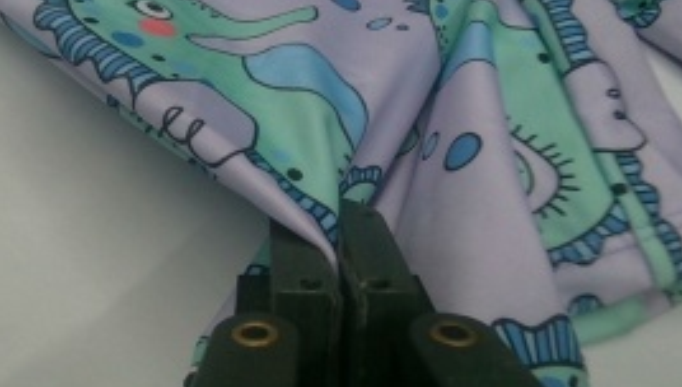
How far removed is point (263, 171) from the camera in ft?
0.295

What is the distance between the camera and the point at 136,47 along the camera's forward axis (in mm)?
98

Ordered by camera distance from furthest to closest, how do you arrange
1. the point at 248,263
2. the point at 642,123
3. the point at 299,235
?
the point at 642,123 → the point at 248,263 → the point at 299,235

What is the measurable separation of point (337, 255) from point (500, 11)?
103 millimetres

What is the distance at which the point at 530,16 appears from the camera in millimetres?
161

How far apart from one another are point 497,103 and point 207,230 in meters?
0.068

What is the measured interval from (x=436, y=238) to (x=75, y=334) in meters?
0.071

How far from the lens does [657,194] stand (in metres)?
0.120

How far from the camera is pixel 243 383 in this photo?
6.0 centimetres

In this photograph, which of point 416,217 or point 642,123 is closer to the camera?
point 416,217

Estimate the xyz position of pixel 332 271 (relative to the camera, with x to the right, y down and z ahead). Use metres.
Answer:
(-0.002, 0.012, 0.083)

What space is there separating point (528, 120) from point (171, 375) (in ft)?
0.312

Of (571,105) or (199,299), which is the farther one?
(571,105)

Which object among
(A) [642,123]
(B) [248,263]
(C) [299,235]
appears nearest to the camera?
(C) [299,235]

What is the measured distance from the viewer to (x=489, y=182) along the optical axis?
109 millimetres

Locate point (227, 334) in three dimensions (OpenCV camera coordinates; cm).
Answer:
(-1.4, 1.8, 6.8)

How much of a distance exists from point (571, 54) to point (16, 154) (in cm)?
13.6

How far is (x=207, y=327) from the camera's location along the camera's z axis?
0.347 feet

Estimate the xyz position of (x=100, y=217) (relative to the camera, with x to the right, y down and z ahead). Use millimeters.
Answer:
(-52, 5, 113)

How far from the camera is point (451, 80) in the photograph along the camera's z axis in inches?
5.12

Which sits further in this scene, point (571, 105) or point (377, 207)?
point (571, 105)

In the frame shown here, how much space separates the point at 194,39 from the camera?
111mm

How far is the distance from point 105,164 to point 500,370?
0.304ft
